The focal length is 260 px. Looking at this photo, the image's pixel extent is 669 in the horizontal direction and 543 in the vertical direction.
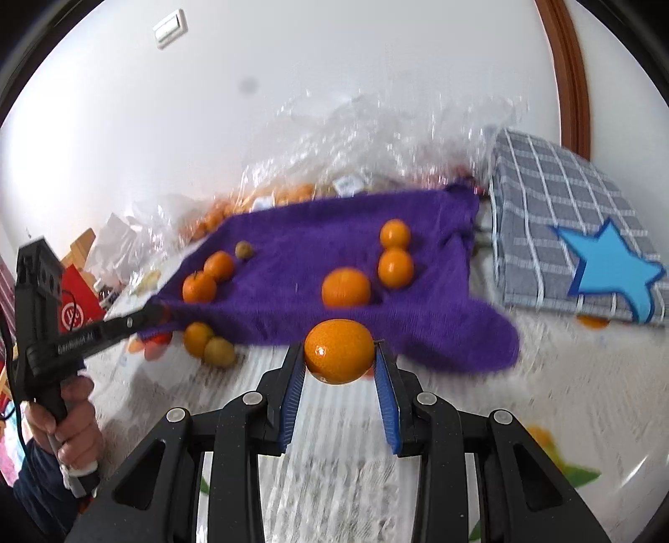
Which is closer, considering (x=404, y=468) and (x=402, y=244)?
(x=404, y=468)

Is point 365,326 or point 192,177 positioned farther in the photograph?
point 192,177

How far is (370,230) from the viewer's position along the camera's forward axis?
30.3cm

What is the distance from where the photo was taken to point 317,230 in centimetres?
33.9

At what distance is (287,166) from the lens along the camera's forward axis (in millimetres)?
425

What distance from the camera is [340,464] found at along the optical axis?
124mm

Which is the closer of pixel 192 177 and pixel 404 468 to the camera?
pixel 404 468

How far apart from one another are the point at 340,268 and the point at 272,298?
0.245 ft

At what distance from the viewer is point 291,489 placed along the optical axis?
4.54 inches

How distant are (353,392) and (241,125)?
0.523 metres

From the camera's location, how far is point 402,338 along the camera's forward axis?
16.1 centimetres

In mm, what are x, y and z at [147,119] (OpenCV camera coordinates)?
(-477, -409, 404)

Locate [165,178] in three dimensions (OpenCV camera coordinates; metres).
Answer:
(-0.450, -0.273, 0.515)

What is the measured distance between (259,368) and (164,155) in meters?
0.603

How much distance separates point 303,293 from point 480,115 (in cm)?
31.0

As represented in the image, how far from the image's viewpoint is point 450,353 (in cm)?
14.5

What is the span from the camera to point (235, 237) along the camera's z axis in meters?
0.372
